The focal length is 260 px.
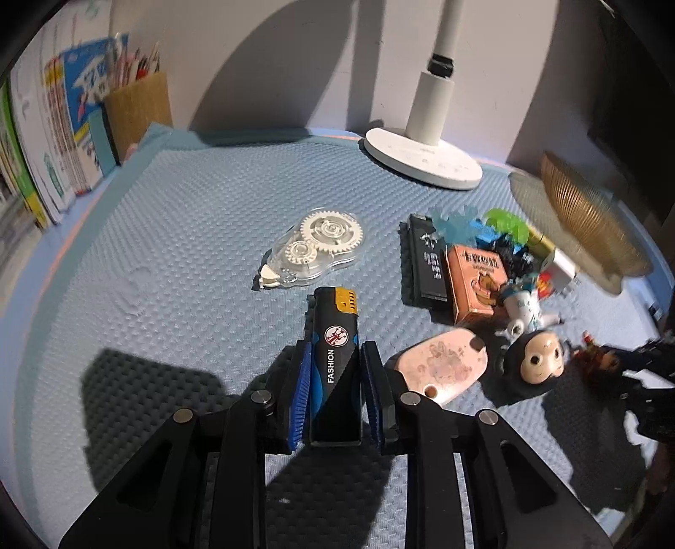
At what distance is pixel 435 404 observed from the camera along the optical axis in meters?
0.073

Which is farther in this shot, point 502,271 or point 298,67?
point 298,67

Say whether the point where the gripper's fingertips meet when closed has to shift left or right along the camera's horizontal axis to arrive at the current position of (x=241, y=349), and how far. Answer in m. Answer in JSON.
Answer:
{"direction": "left", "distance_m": 0.046}

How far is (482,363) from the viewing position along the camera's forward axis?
0.118 metres

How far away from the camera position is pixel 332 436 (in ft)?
0.317

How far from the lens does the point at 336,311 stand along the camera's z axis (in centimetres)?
12.8

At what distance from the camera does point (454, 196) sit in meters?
0.242

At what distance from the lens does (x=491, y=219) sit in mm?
200

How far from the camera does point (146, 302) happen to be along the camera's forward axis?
0.126 m

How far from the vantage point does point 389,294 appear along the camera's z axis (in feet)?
0.501

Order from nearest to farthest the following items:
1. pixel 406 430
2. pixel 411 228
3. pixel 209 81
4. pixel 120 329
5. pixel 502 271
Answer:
1. pixel 406 430
2. pixel 120 329
3. pixel 502 271
4. pixel 411 228
5. pixel 209 81

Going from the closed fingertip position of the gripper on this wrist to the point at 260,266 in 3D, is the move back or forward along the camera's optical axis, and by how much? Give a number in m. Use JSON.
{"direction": "forward", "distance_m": 0.023}

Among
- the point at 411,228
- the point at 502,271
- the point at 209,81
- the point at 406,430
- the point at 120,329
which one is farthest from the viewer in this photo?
the point at 209,81

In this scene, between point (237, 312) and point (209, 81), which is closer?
point (237, 312)

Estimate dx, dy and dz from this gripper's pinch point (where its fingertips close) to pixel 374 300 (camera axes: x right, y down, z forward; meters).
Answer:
(0.023, -0.024, 0.018)

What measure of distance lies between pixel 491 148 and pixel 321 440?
51.0 centimetres

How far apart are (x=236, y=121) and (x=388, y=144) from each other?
0.230 m

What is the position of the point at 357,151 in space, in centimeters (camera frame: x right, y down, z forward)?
(2.7, -15.1, 27.4)

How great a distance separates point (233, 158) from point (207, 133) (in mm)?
94

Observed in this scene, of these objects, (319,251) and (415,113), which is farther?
(415,113)

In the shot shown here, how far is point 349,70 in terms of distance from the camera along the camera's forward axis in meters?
0.274

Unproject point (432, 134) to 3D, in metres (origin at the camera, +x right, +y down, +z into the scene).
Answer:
(0.129, -0.194, 0.285)

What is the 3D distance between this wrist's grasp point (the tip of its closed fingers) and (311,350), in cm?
1.6

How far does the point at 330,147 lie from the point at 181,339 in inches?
9.92

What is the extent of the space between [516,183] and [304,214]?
0.335 metres

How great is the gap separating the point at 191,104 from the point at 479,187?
1.371ft

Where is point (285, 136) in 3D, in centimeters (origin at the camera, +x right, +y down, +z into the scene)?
(-6.0, -18.0, 28.3)
